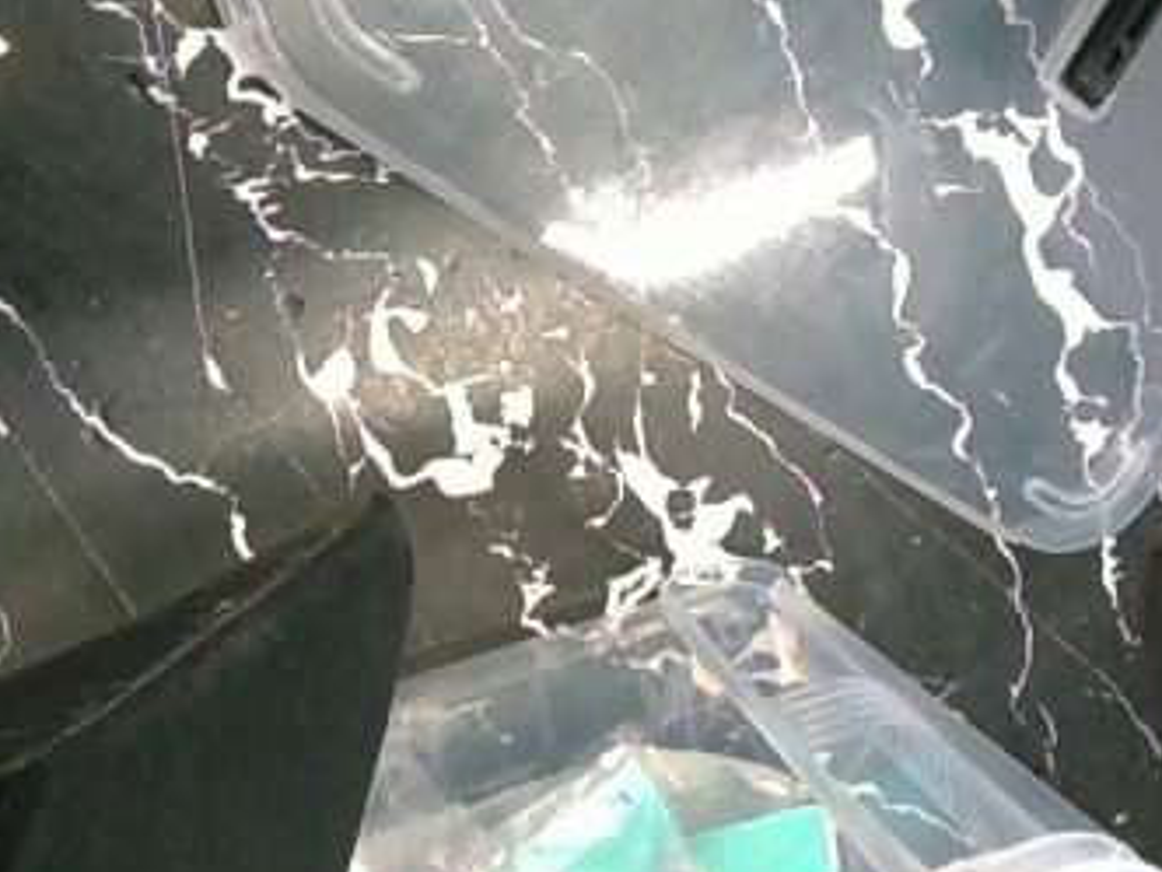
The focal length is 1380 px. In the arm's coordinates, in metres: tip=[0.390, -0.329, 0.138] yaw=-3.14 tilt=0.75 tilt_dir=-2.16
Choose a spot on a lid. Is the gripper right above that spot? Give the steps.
Lid: at (883, 96)
Spot straight below the gripper: (481, 318)
Error right in the picture ~ 0.083 m
Error up in the picture ~ 0.038 m
Picture right, in the arm's axes = (cos(yaw), sin(yaw)) = (cos(-3.14), sin(-3.14)) = (-1.000, -0.002)
Picture up, in the arm's axes = (-sin(yaw), cos(yaw)) = (0.002, -1.000)
Move = error right * picture right + error up * picture up = 0.083 * (-1.000, -0.002) + 0.038 * (0.002, -1.000) = (-0.083, -0.038) m
Goal = tip + move = (0.390, -0.329) + (-0.083, -0.038) = (0.307, -0.367) m
Length of the move = sqrt((-0.083)**2 + (-0.038)**2) = 0.091 m
Lined up (within 0.02 m)? 0.091 >= 0.02, so no
